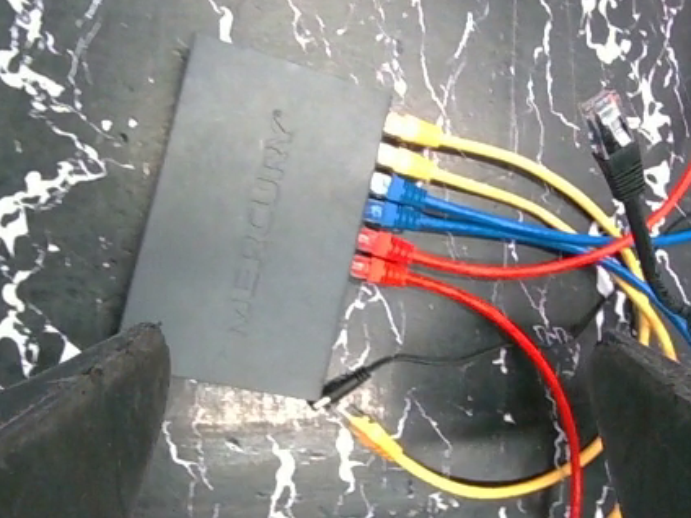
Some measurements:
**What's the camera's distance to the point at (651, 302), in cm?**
40.3 centimeters

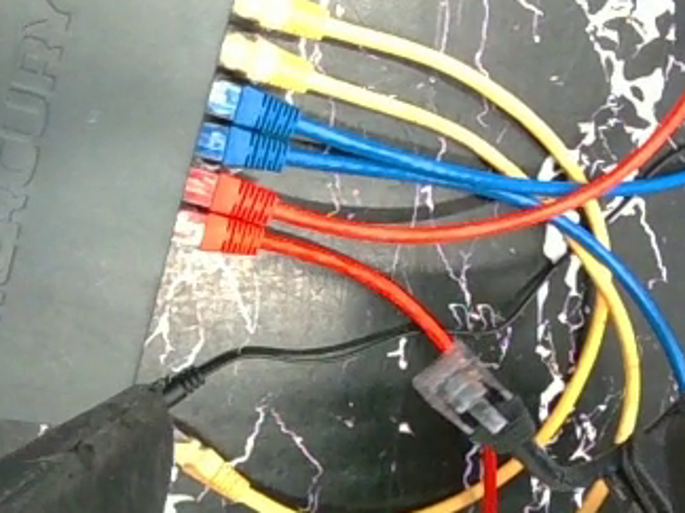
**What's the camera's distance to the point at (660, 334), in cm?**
36.9 centimeters

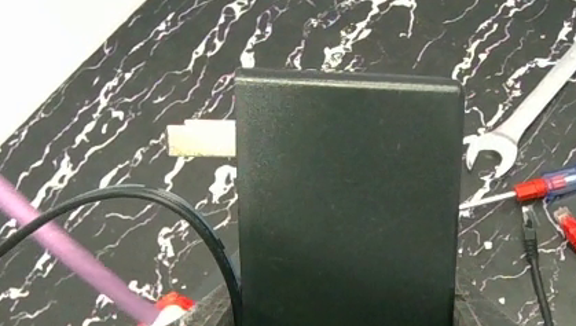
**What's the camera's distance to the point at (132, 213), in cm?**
61.1 centimeters

